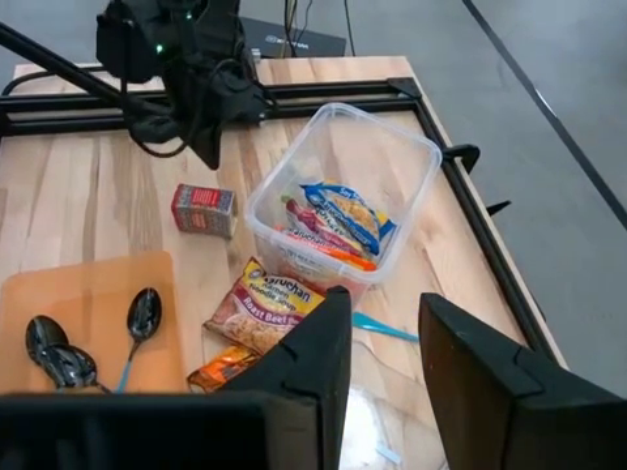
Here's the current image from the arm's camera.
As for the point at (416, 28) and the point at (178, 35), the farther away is the point at (416, 28).
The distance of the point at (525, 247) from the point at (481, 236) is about one hundred twenty-five centimetres.
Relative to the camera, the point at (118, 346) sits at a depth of fifty-five centimetres.
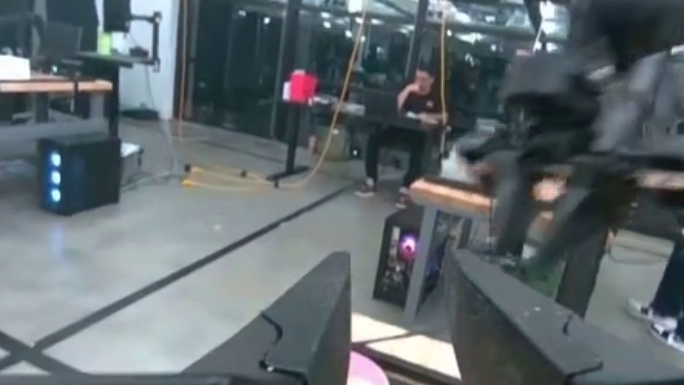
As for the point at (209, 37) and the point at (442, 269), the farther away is the point at (209, 37).
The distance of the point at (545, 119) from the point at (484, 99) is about four hundred ninety centimetres.
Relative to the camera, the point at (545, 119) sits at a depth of thirty-six centimetres.
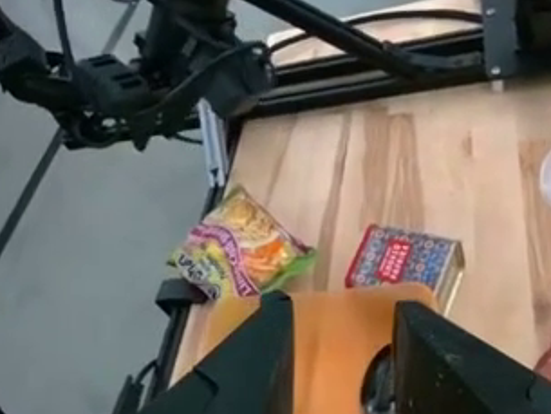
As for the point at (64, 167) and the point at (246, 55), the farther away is the point at (64, 167).
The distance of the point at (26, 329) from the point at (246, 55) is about one hundred seventy-one centimetres.
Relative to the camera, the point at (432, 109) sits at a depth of sixty-five centimetres.
